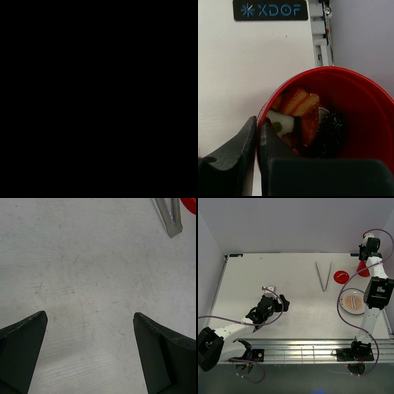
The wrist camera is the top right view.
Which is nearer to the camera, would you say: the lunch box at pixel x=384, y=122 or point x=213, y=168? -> point x=213, y=168
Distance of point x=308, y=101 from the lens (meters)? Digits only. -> 0.199
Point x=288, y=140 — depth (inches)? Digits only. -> 7.9
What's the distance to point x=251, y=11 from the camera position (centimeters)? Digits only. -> 29.2
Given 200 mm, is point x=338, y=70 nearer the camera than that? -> yes
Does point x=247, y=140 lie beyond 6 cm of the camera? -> yes
